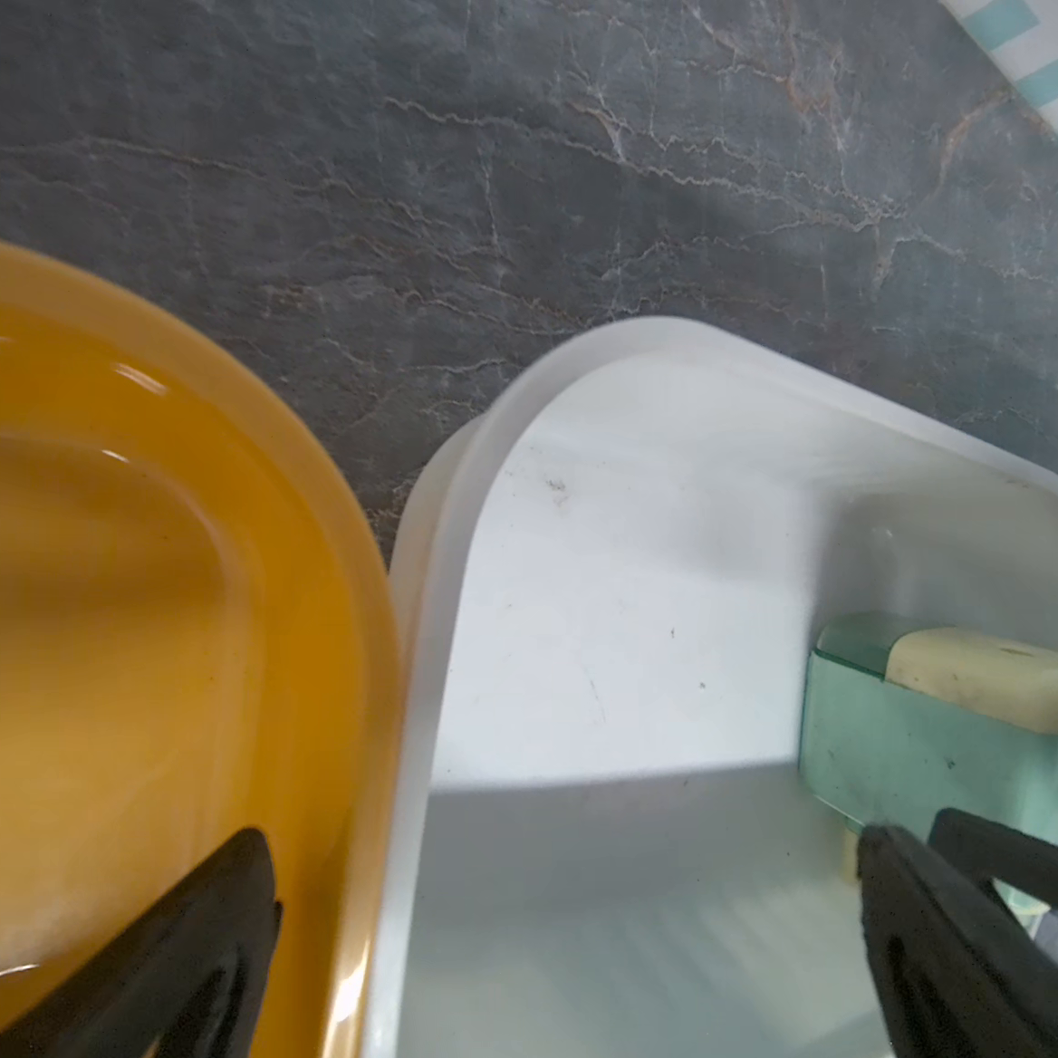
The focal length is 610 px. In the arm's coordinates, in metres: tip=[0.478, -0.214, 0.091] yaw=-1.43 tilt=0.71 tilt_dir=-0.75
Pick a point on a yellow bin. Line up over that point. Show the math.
Yellow bin: at (41, 656)
Spot straight below the gripper: (407, 728)
Gap right in the image ≈ -0.070 m
Gap up in the image ≈ 0.027 m
Image right, in the arm's axes = (cos(yaw), sin(yaw)) = (cos(-1.43), sin(-1.43)) = (0.140, -0.990)
Image up, in the arm's axes = (-sin(yaw), cos(yaw)) = (0.990, 0.140)
Move = gap right · image right + gap up · image up = -0.070 · (0.140, -0.990) + 0.027 · (0.990, 0.140) = (0.017, 0.073) m
Target = tip + move = (0.478, -0.214) + (0.017, 0.073) = (0.495, -0.141) m
Distance to move = √(0.017² + 0.073²) = 0.075 m
Lined up before moving (within 0.02 m)? 0.075 ≥ 0.02, so no
